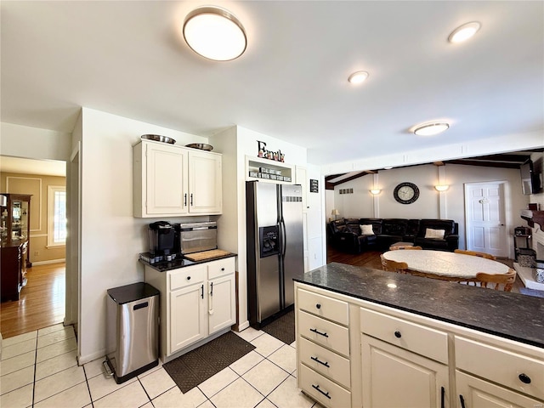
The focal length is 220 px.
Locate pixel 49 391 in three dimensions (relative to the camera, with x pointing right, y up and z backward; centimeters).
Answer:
(-182, -153, -181)

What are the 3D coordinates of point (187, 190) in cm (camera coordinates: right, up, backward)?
(-101, 16, -263)

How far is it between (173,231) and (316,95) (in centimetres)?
209

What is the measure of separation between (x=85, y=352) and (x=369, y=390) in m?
2.59

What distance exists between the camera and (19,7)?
113cm

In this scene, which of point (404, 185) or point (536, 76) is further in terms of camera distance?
point (404, 185)

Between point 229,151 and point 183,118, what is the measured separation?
655 mm

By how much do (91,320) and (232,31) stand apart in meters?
2.85

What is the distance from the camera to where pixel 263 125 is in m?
2.84

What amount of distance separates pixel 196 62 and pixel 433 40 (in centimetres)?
157

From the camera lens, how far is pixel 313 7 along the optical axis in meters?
1.16

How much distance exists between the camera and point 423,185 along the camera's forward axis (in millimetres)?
7621

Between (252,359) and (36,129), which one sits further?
(36,129)

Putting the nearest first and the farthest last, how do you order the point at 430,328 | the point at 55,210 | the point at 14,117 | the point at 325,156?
the point at 430,328, the point at 14,117, the point at 325,156, the point at 55,210

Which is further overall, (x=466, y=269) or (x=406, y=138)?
(x=406, y=138)

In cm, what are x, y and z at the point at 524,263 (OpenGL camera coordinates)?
(506, -118, -443)

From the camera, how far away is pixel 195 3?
1133 millimetres

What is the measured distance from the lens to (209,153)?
2.83 m

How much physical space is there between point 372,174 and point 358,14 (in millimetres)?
8395

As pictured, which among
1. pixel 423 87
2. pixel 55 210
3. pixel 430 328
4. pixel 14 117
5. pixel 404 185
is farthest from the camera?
pixel 404 185

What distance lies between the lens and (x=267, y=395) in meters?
1.75

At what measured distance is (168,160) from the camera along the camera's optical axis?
2482mm

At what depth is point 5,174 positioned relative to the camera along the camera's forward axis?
5.32 meters
